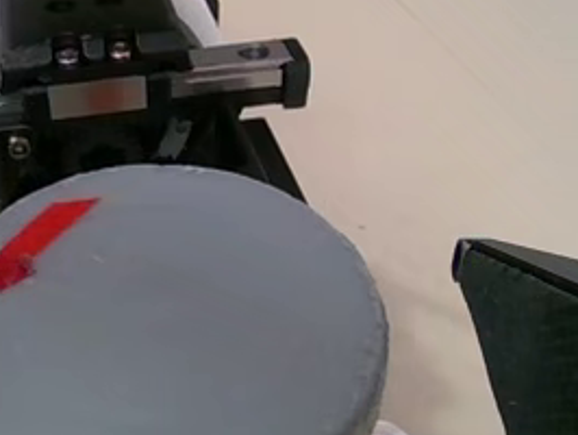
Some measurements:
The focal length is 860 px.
The photo places the lid seen at (159, 340) at a depth of 3.2 in.
The 3D distance between the point at (59, 105) and the point at (161, 351) comes to 3.5 in.
The distance from the camera to the point at (51, 109) is 6.2 in.
A string stretched from the point at (51, 109) to the lid seen at (159, 340) would measure 3.4 in.
From where the picture was taken, the point at (161, 351) is about 3.2 in away.
